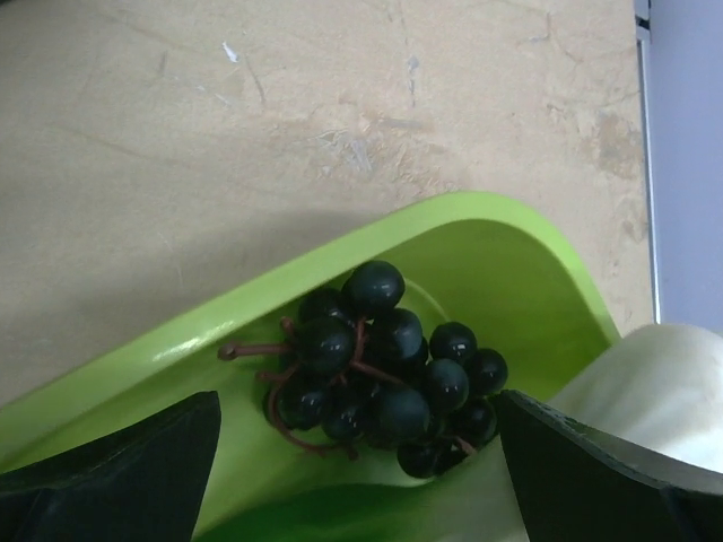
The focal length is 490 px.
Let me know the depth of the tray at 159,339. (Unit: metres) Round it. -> 0.11 m
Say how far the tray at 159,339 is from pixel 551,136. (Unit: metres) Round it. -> 0.26 m
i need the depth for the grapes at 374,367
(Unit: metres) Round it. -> 0.19 m
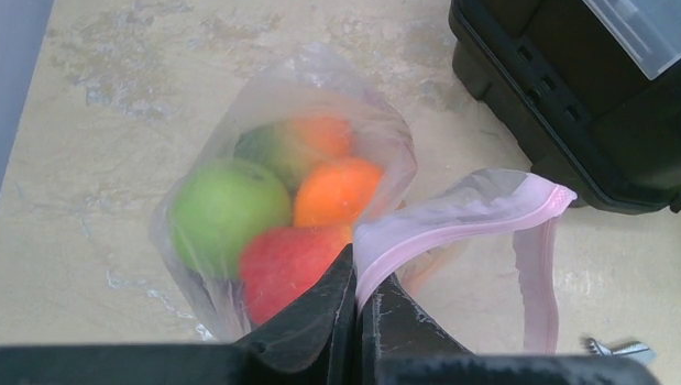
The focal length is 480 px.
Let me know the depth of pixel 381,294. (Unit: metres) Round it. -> 0.10 m
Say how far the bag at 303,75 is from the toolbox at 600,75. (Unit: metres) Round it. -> 0.26 m
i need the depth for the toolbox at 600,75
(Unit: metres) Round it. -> 0.24 m
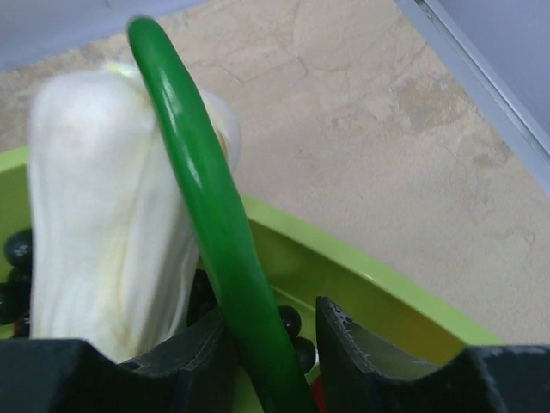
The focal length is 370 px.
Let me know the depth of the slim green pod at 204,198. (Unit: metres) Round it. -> 0.09 m
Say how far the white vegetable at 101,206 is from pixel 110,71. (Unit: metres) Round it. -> 0.04 m
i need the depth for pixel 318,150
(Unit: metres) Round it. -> 0.24 m
